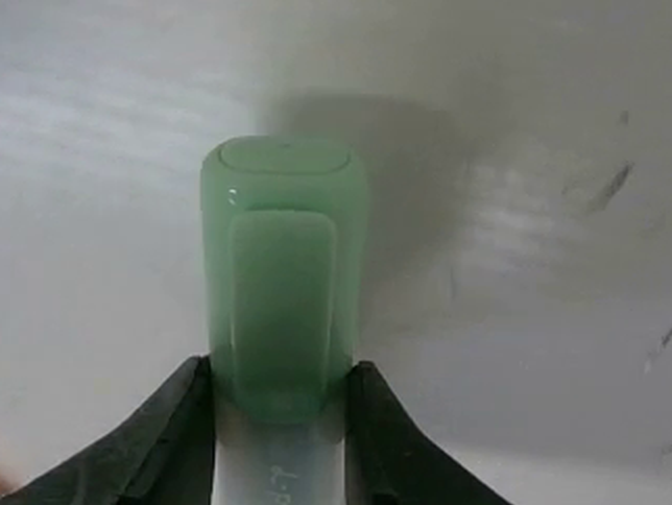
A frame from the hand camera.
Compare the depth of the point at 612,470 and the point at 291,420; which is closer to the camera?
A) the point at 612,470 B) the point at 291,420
B)
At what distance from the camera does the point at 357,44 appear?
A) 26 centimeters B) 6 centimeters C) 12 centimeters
C)
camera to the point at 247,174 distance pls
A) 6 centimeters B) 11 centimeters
B)
